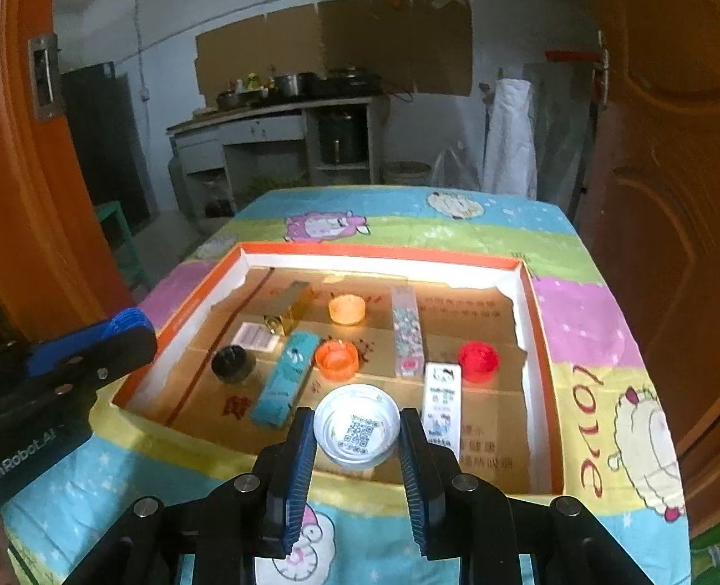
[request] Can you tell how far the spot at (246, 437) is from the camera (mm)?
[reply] 204 millimetres
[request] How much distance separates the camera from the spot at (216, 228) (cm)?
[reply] 204.6 centimetres
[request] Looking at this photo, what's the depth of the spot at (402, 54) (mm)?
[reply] 1653 millimetres
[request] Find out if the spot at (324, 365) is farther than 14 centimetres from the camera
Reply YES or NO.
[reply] YES
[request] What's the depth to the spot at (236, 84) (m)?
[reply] 1.863 metres
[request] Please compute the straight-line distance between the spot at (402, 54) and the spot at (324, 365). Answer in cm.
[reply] 205.9 centimetres
